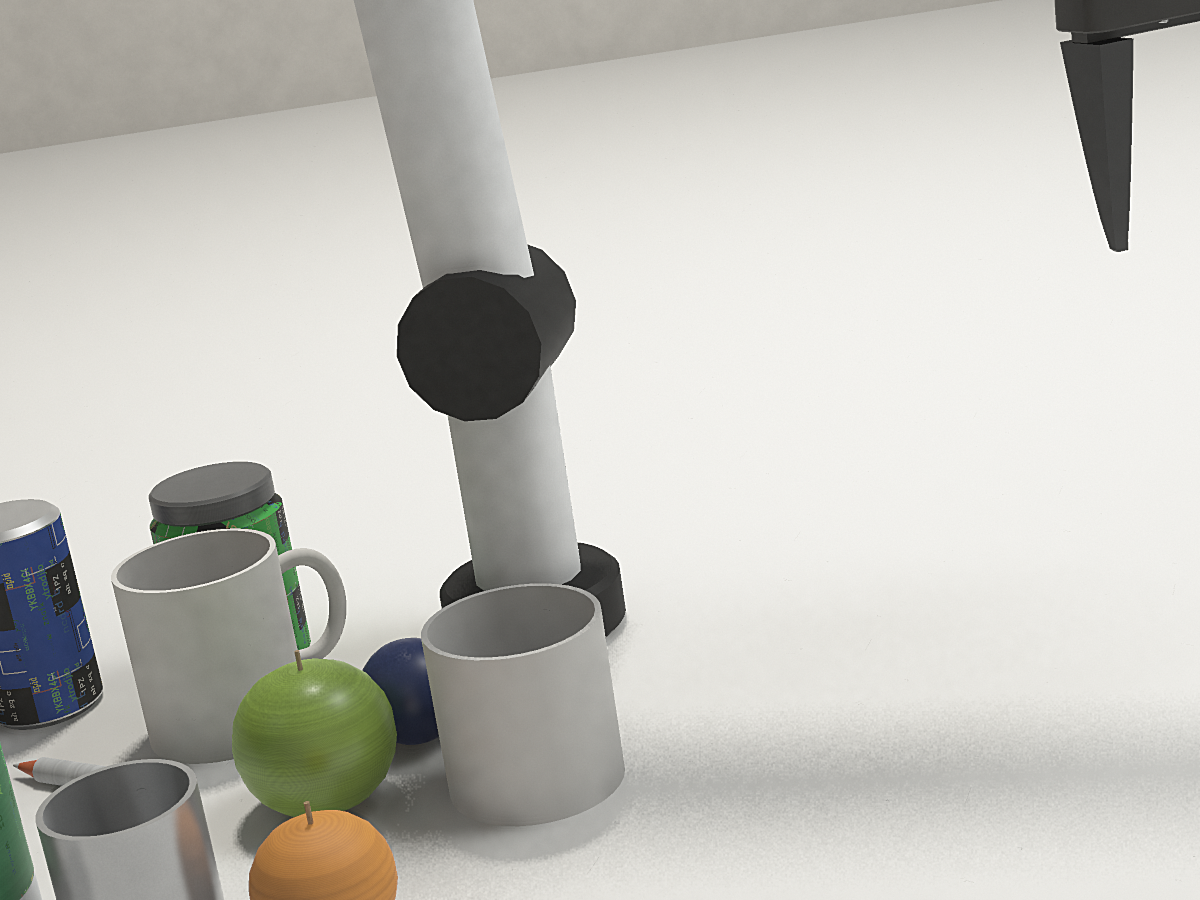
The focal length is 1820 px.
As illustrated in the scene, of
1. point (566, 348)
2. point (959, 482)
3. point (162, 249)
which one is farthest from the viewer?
point (162, 249)

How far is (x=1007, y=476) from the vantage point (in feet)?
4.055

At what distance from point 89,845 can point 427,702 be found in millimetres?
238

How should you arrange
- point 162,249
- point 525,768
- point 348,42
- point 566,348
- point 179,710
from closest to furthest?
point 525,768
point 179,710
point 566,348
point 162,249
point 348,42

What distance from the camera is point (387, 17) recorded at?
0.965m

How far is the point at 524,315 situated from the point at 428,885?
1.033 feet

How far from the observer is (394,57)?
972 millimetres

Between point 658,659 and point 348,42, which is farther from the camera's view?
point 348,42

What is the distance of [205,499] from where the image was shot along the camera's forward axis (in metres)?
1.046

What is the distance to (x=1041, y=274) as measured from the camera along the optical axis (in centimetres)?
173.1

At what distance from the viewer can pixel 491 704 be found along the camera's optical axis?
2.821 feet

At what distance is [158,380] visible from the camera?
1.809 metres

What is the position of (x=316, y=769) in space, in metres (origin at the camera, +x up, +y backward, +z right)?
(-0.154, -0.877, -0.136)

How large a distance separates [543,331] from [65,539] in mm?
309

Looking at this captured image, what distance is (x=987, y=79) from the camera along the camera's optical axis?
9.654 ft

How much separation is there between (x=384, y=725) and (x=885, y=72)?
2490mm

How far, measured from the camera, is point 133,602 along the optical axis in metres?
0.969

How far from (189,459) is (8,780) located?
752mm

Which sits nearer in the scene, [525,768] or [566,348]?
[525,768]

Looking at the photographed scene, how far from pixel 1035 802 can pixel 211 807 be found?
41.4cm

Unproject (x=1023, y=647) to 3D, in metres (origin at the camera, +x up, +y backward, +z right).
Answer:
(-0.107, -0.988, 0.229)

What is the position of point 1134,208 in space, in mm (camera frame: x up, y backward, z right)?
(257, -1937, 568)

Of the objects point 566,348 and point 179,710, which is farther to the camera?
point 566,348
